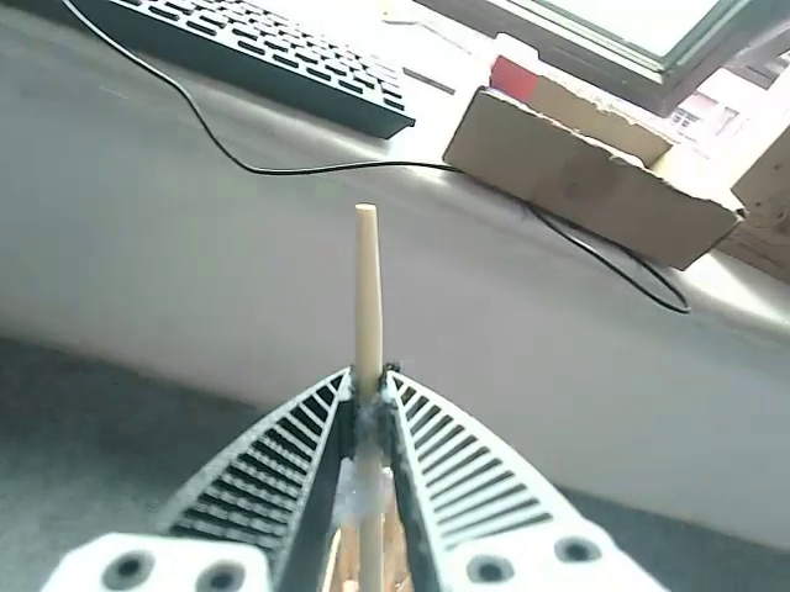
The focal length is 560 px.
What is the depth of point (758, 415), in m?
0.484
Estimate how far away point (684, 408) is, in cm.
48.5
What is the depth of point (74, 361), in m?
0.479
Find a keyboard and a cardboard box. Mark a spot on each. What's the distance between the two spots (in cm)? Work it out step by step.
Keyboard: pixel (259, 49), depth ~ 32.1 cm
Cardboard box: pixel (582, 172), depth ~ 33.6 cm
Gap across the image ~ 20.1 cm
Depth gap = 33.6 - 32.1 = 1.5 cm
Straight-line distance = sqrt(gap across the image**2 + depth gap**2) = sqrt(20.1**2 + 1.5**2) = 20.2 cm
